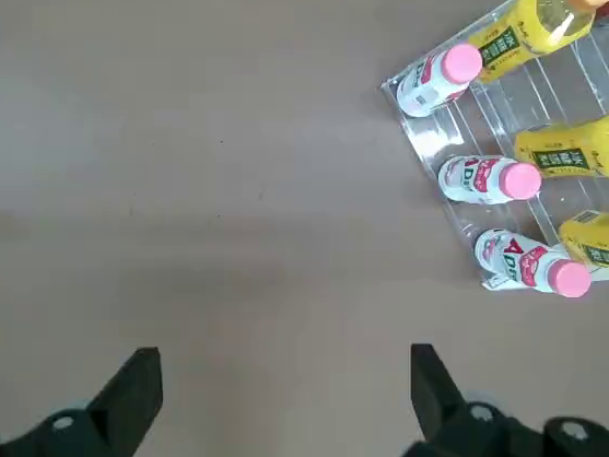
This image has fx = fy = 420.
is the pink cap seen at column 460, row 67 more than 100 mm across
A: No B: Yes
A
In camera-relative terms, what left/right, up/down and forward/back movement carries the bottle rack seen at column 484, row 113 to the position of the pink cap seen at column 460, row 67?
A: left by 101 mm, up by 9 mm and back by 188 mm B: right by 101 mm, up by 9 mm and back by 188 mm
A
